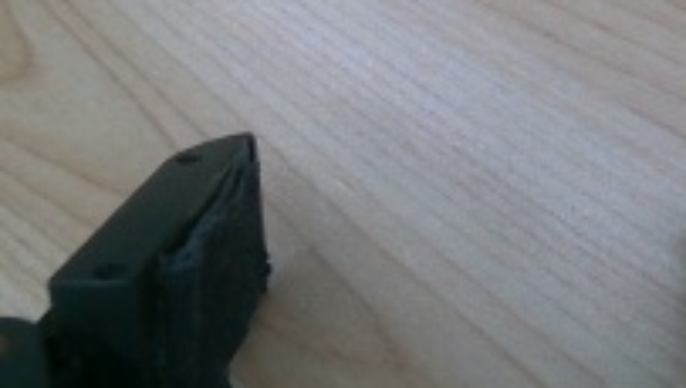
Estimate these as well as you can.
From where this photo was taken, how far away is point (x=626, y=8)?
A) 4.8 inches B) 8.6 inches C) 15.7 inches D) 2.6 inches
A
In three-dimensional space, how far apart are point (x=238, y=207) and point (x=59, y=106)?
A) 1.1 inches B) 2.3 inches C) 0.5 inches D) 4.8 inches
B
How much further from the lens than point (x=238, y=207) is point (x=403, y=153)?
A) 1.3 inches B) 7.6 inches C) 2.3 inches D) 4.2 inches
A
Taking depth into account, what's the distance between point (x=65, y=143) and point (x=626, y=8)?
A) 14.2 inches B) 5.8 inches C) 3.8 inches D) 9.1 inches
C
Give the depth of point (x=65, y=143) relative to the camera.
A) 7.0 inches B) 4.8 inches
B
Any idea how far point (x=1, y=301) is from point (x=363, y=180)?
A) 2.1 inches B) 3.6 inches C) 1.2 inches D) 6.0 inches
A
